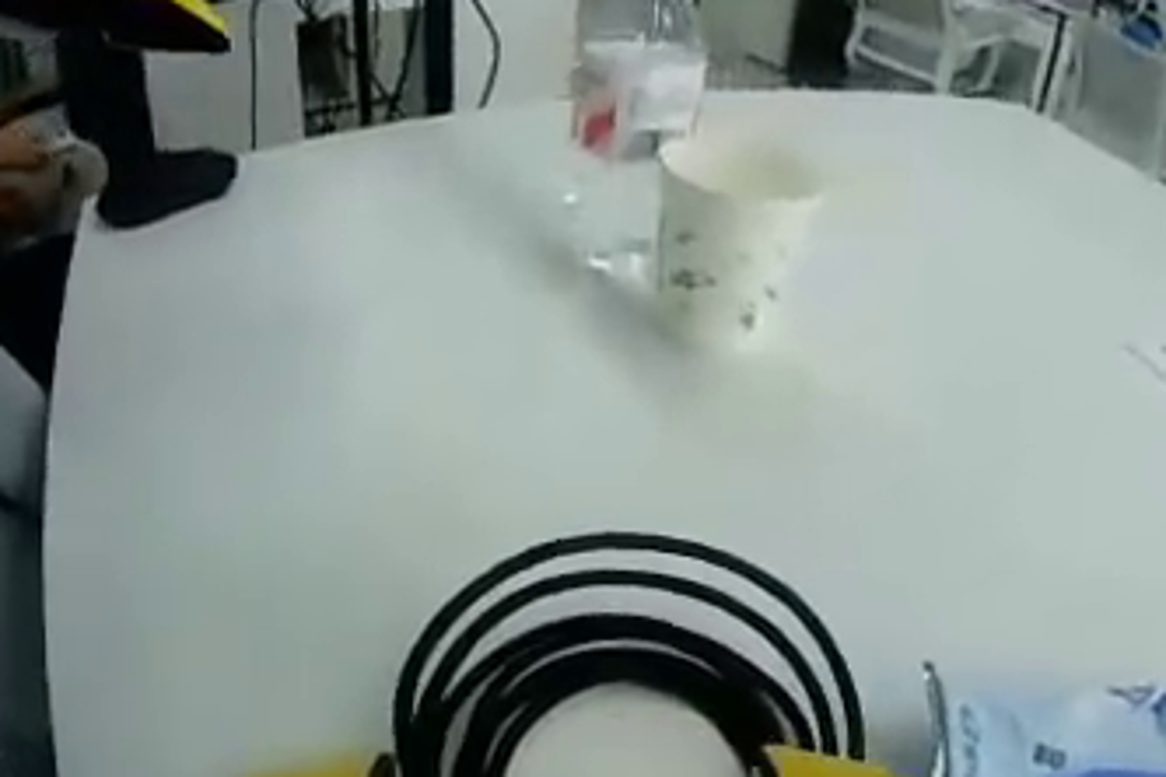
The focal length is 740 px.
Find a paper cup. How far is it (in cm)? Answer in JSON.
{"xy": [765, 204], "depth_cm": 27.1}
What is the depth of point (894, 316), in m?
0.37
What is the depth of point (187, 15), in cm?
19.6
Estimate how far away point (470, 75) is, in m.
1.87
